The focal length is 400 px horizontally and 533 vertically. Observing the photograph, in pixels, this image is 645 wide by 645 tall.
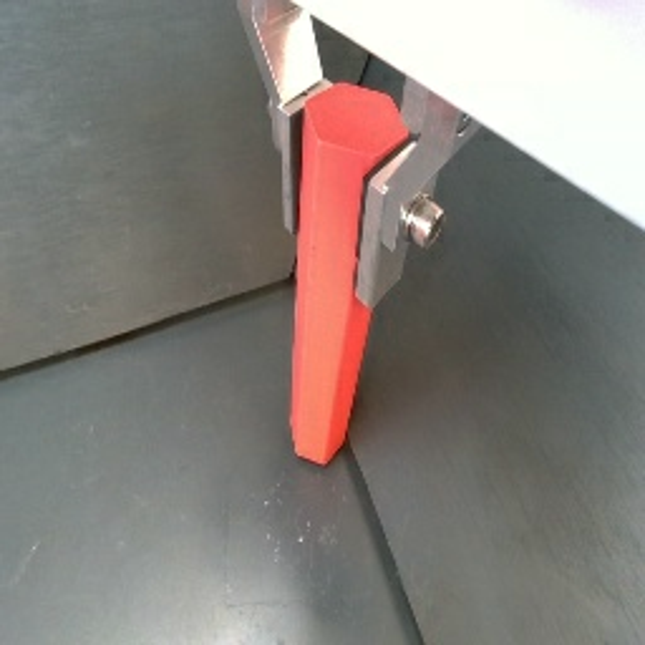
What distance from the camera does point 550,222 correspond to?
18.2 cm

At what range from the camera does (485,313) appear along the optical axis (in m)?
0.193

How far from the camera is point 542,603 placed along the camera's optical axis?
155 millimetres

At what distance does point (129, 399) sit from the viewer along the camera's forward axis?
24.5 centimetres

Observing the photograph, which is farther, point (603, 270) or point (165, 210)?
point (165, 210)

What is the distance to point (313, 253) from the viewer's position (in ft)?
0.483

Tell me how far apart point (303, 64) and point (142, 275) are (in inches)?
6.95

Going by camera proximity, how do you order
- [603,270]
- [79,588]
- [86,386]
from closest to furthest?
1. [603,270]
2. [79,588]
3. [86,386]

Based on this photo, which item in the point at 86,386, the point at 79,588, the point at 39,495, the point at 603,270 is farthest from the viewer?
the point at 86,386

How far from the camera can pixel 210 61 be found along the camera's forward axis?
0.253 metres

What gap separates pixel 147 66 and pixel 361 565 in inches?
9.99

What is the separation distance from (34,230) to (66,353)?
0.062 meters

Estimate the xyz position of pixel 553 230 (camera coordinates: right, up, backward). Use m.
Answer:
(0.110, 0.033, -0.181)

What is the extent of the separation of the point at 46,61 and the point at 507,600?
1.045 ft

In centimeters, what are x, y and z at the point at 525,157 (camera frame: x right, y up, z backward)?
(10.6, 6.3, -19.6)

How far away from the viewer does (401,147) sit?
0.118 m

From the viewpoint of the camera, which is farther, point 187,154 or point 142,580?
point 187,154

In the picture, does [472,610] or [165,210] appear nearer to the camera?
[472,610]

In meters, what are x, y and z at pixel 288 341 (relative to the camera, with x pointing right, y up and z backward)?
(-0.018, -0.008, -0.270)

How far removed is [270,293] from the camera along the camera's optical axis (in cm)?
29.0

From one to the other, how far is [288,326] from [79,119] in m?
0.161

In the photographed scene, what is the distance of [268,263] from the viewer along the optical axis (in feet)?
0.923

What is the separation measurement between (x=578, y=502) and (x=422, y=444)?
6.8 cm
